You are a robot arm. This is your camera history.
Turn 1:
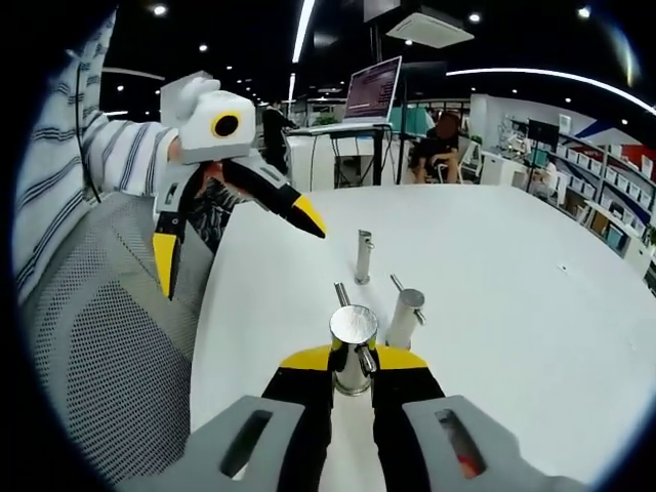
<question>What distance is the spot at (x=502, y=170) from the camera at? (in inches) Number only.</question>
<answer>92.1</answer>
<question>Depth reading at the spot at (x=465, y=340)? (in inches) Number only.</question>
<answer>6.9</answer>
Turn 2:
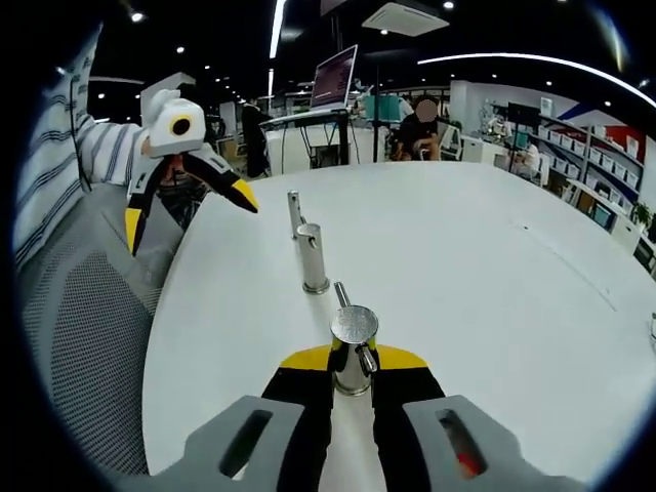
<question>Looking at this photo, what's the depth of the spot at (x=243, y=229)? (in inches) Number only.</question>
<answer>12.3</answer>
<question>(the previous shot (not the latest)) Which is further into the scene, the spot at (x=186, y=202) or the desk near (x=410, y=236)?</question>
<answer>desk near (x=410, y=236)</answer>
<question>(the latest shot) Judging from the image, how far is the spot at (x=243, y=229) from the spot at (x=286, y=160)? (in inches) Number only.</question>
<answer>71.6</answer>
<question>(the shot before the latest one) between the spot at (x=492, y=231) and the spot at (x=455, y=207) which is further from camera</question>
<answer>spot at (x=455, y=207)</answer>
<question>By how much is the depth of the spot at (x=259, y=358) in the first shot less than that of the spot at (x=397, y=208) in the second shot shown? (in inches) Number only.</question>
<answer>7.5</answer>
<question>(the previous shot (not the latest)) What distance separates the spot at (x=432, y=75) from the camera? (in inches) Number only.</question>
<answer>48.4</answer>
